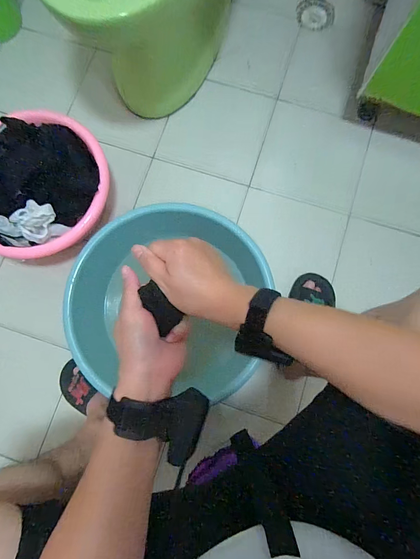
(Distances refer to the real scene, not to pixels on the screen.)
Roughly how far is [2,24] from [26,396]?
1.183m

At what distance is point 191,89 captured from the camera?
0.891 meters

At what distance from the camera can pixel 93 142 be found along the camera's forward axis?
742mm

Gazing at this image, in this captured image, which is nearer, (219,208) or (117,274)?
(117,274)

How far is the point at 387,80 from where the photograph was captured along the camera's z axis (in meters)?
0.866

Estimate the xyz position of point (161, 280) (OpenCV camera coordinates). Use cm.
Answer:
(-5.4, 0.2, 32.5)

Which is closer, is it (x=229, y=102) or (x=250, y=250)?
(x=250, y=250)

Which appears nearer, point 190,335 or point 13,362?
point 190,335

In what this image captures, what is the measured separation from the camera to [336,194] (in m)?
0.877

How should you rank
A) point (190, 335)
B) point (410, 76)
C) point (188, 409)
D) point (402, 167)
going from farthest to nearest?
point (402, 167) → point (410, 76) → point (190, 335) → point (188, 409)

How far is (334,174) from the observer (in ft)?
2.822

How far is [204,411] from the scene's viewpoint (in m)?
0.296

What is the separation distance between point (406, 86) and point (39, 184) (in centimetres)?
100.7

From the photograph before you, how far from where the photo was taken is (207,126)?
90.2cm

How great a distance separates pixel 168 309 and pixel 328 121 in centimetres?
85.6

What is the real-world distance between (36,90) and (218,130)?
721 mm

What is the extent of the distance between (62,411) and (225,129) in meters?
0.940

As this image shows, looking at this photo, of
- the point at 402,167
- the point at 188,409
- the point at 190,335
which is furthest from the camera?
the point at 402,167

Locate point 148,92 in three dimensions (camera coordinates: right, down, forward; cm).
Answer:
(-17.9, -54.0, 84.8)

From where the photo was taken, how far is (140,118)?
2.973 ft

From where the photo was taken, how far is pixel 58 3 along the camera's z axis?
0.534 metres

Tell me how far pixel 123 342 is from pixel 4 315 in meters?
0.741

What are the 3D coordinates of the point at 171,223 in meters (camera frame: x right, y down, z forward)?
(-0.089, -0.128, 0.670)
